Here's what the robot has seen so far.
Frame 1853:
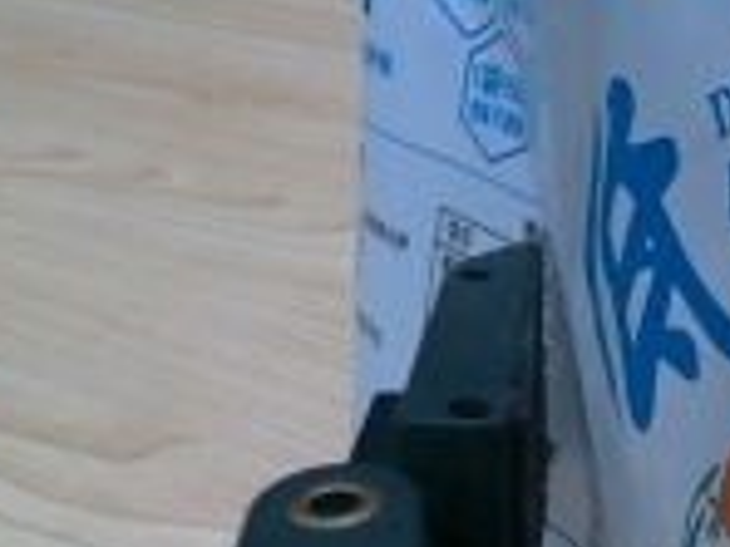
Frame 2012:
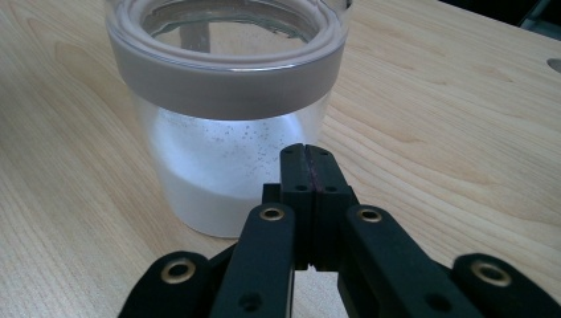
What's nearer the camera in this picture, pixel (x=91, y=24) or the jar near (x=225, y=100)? The jar near (x=225, y=100) is closest.
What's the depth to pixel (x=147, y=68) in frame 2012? Approximately 7.7 cm.
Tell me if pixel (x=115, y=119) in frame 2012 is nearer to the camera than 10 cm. no
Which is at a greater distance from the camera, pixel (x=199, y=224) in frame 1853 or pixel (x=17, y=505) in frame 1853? I think pixel (x=199, y=224) in frame 1853.
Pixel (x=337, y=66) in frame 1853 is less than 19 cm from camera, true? no
